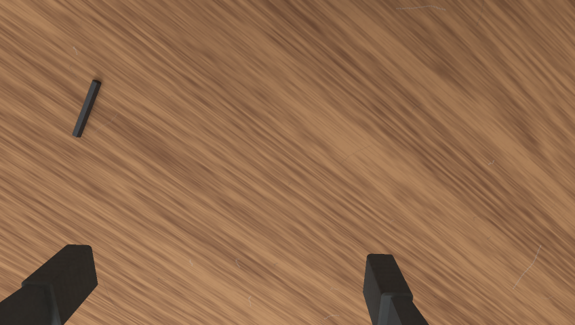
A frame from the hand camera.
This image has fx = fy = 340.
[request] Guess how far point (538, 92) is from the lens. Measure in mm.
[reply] 178
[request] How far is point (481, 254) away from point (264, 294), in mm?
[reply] 139
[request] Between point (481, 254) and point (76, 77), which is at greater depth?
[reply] point (481, 254)
